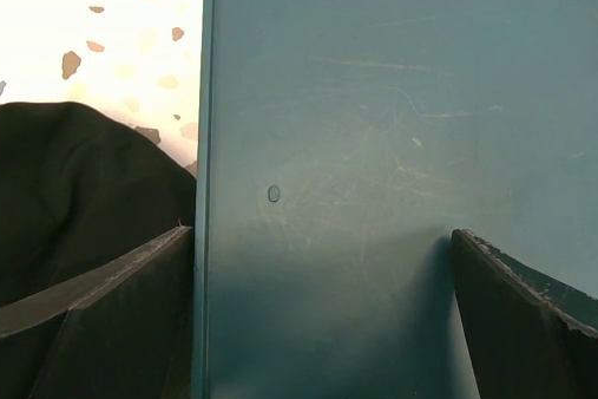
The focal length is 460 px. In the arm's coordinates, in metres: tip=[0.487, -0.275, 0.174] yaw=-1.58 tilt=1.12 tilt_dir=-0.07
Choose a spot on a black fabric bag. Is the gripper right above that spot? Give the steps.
Black fabric bag: pixel (58, 183)
Where the gripper would land: (322, 239)
Gap right in the image ≈ -0.135 m
Gap up in the image ≈ 0.040 m
Image right, in the arm's axes = (cos(yaw), sin(yaw)) = (cos(-1.58), sin(-1.58)) = (-0.009, -1.000)
Image up, in the arm's axes = (-sin(yaw), cos(yaw)) = (1.000, -0.009)
Move = gap right · image right + gap up · image up = -0.135 · (-0.009, -1.000) + 0.040 · (1.000, -0.009) = (0.041, 0.135) m
Goal = tip + move = (0.487, -0.275) + (0.041, 0.135) = (0.528, -0.140) m
Length of the move = √(0.041² + 0.135²) = 0.141 m
Lined up (within 0.02 m)? 0.141 ≥ 0.02, so no
